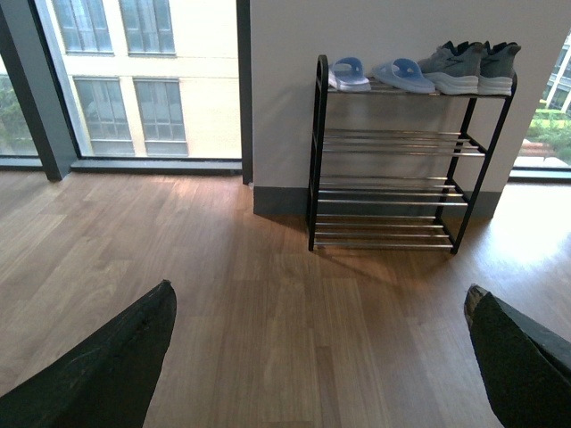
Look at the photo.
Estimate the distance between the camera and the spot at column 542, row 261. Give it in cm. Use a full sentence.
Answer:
Seen from the camera, the spot at column 542, row 261 lies at a depth of 113.3 cm.
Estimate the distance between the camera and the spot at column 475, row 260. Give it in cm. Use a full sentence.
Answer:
Seen from the camera, the spot at column 475, row 260 lies at a depth of 113.2 cm.
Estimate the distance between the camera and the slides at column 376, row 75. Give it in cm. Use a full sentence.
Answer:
Seen from the camera, the slides at column 376, row 75 lie at a depth of 95.8 cm.
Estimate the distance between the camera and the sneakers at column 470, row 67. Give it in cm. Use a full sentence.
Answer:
Seen from the camera, the sneakers at column 470, row 67 lie at a depth of 86.9 cm.
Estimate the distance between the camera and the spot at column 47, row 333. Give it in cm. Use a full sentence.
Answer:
Seen from the camera, the spot at column 47, row 333 lies at a depth of 92.8 cm.
